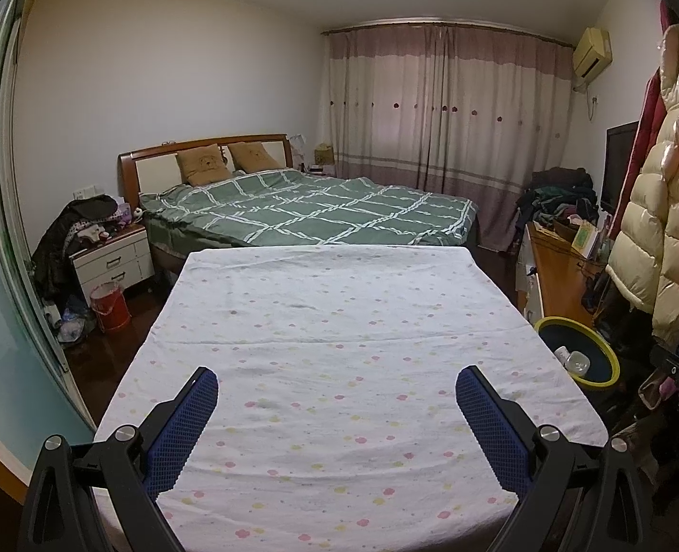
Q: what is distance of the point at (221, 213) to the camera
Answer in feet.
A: 5.3 ft
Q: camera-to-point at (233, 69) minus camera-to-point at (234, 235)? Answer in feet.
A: 3.1 ft
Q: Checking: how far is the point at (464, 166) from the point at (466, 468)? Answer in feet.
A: 10.4 ft
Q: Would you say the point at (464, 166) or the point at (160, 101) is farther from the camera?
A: the point at (464, 166)
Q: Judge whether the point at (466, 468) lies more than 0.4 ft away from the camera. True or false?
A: true
